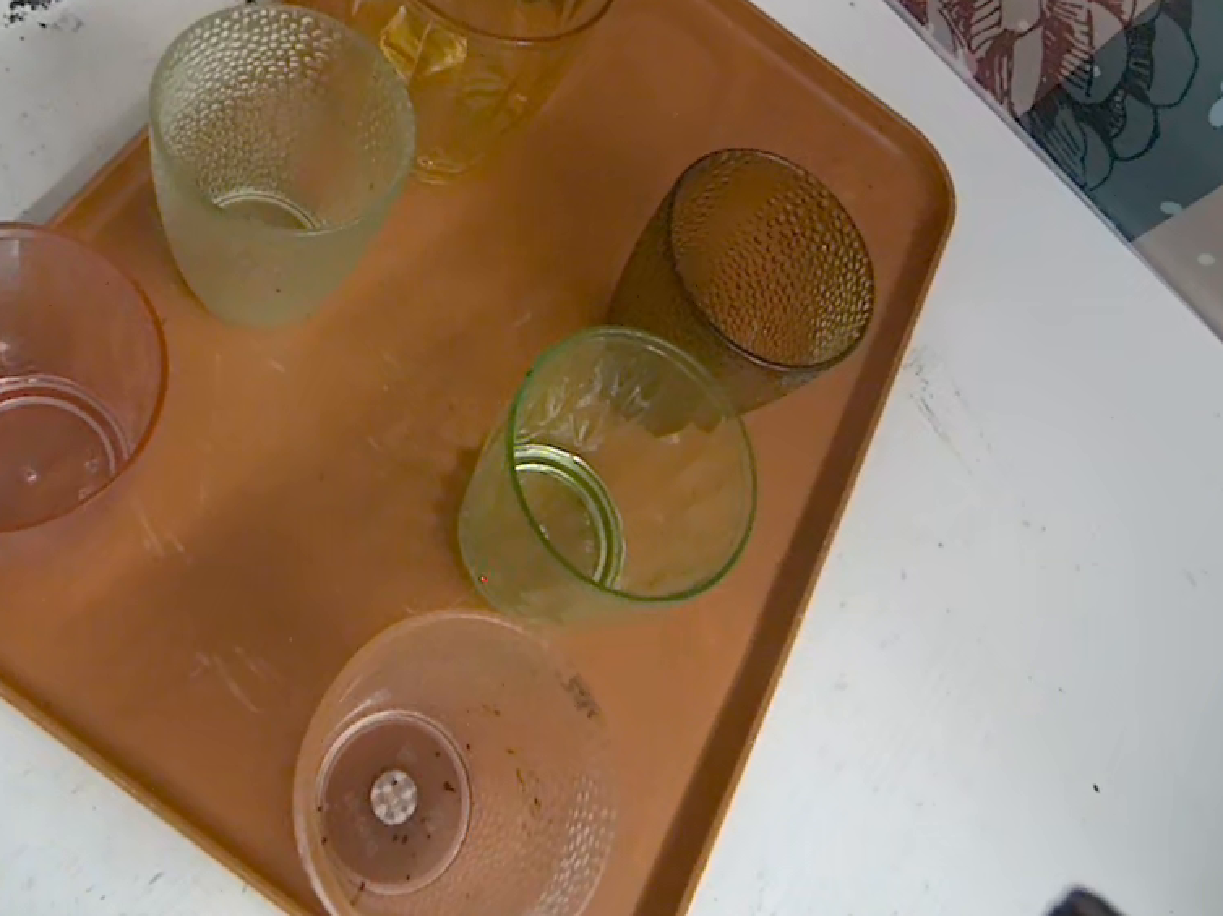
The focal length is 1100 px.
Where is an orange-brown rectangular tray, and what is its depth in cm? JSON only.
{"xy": [171, 639], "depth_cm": 31.5}
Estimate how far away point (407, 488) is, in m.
0.356
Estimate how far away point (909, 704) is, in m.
0.384
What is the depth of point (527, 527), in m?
0.279
